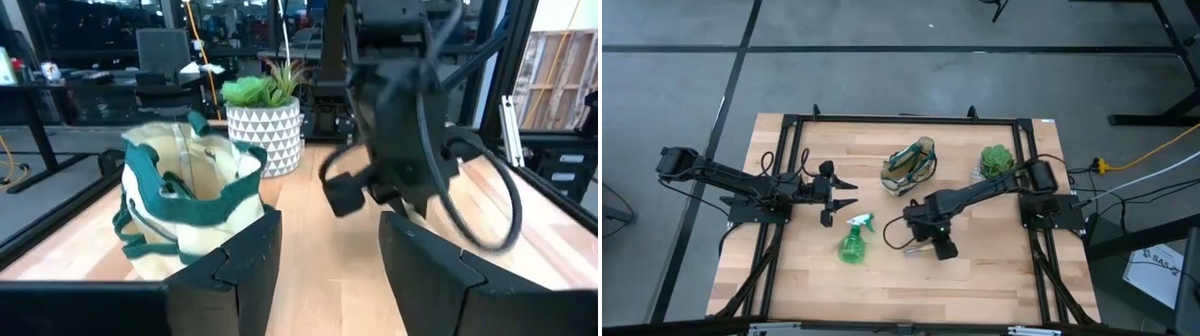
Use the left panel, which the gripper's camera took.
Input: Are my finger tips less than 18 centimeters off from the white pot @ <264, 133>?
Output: No.
